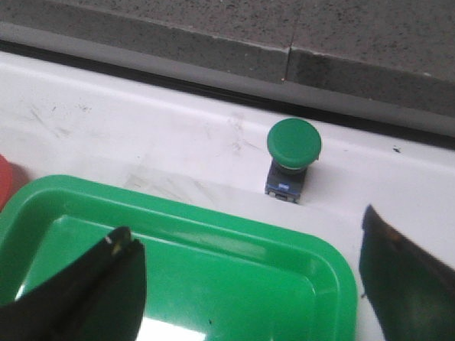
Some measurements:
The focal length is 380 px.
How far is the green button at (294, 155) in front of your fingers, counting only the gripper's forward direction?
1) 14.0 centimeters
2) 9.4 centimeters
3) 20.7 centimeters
1
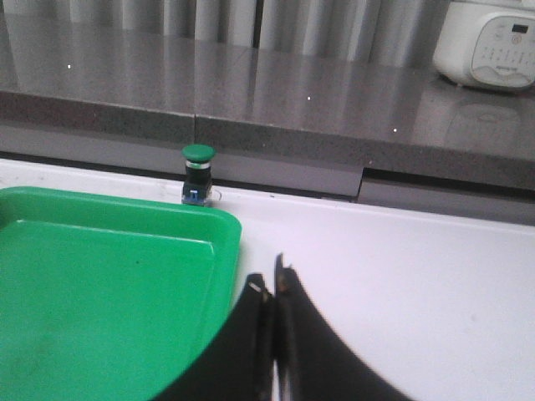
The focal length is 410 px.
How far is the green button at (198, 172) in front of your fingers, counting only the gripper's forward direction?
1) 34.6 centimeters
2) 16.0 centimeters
1
